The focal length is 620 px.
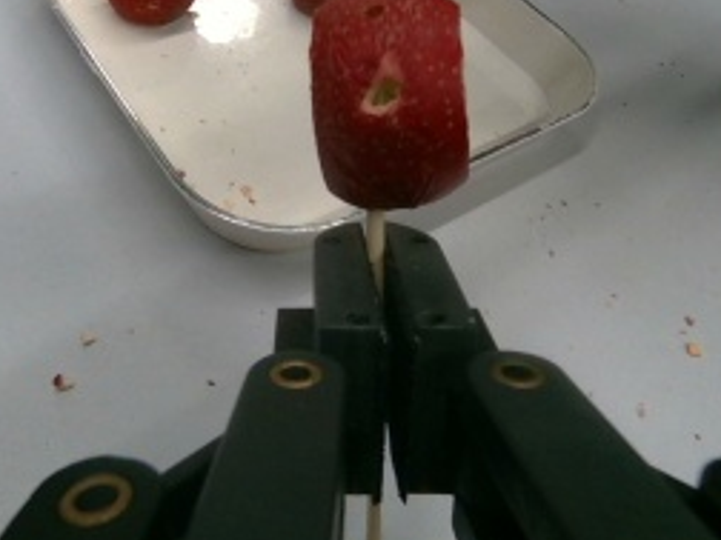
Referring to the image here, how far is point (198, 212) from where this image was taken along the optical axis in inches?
5.68

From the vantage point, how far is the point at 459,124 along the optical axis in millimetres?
80

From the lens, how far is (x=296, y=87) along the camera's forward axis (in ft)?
0.627

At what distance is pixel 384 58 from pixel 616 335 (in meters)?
0.124

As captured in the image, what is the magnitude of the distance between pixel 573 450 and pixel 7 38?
7.63 inches

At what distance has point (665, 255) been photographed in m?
0.194

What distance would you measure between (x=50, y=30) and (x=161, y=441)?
0.450 feet

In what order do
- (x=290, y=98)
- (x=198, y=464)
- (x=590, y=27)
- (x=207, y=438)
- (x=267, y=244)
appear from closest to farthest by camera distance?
1. (x=198, y=464)
2. (x=207, y=438)
3. (x=267, y=244)
4. (x=290, y=98)
5. (x=590, y=27)

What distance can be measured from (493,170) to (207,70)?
0.309 feet

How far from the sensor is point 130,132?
0.168 m

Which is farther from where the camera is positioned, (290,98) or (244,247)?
(290,98)

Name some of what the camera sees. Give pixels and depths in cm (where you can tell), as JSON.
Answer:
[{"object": "white metal tray", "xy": [542, 141]}, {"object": "thin wooden skewer", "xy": [373, 247], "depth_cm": 9.3}]

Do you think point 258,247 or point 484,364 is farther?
point 258,247

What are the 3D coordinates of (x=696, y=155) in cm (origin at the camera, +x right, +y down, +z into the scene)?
(11.8, -4.1, 22.8)

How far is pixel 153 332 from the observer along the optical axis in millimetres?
138

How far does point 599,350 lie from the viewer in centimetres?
16.8

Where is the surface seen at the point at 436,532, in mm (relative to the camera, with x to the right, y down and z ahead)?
(14, 51, 125)

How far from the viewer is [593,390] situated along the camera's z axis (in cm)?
16.0
